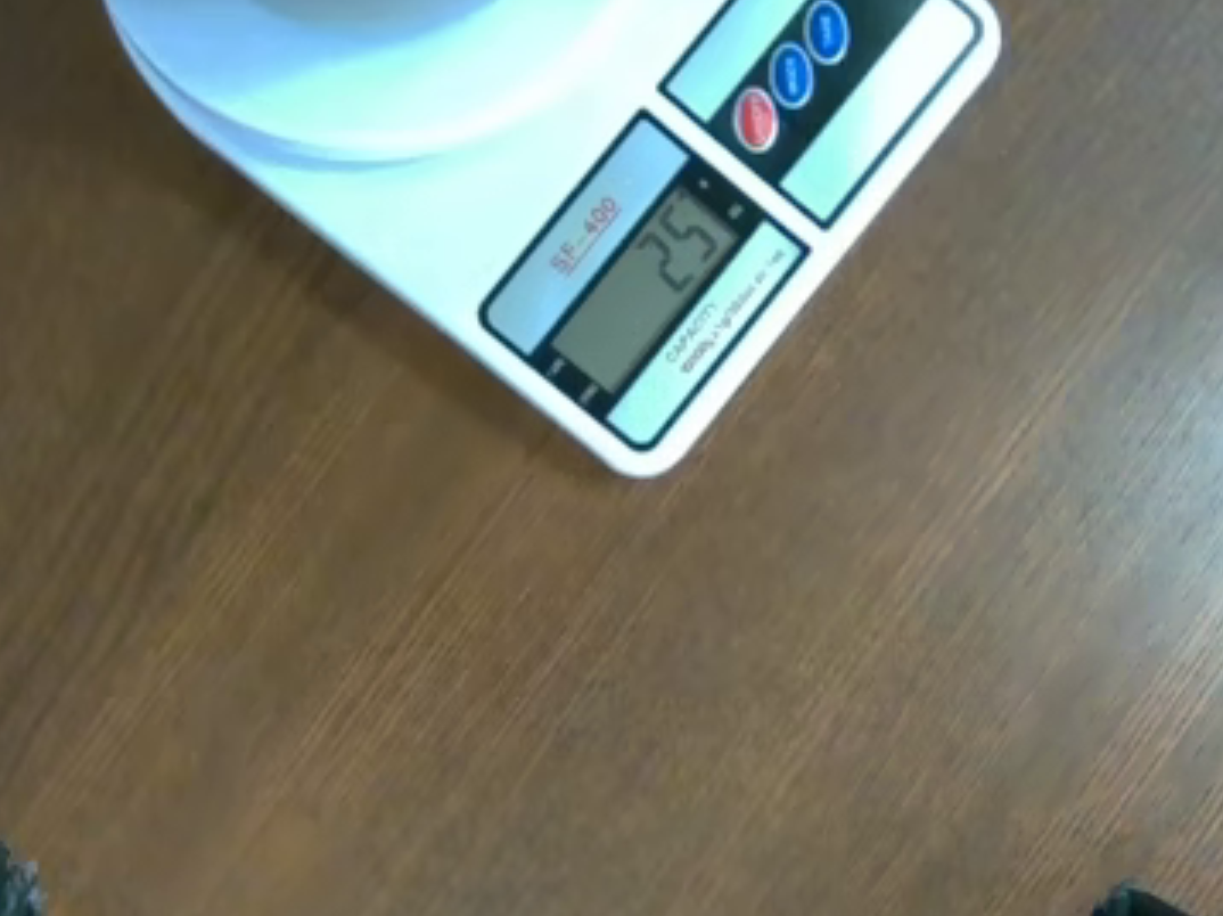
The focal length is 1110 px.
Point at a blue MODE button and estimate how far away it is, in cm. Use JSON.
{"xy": [828, 32], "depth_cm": 28.0}
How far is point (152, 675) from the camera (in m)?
0.298
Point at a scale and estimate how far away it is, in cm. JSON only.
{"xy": [599, 155], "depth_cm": 27.8}
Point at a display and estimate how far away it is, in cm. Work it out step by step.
Position in the image: (684, 240)
Edge pixels: (581, 368), (708, 212)
Size in pixels = sqrt((708 - 581)^2 + (368 - 212)^2) = 201 px
Real size: about 5.1 cm
Depth = focal length * real size / size in pixels = 1110 * 5.1 / 201 = 28.2 cm
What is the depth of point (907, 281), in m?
0.295
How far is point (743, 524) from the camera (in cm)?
29.4
